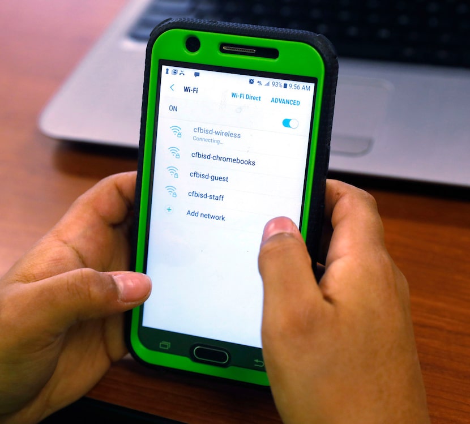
the green phone case width (real): 7.9cm
the smartphone real width: 7.9cm
3D dist the home button @ (210, 355) to the smartphone @ (222, 183): 7.4cm
the home button overall length: 1.7cm
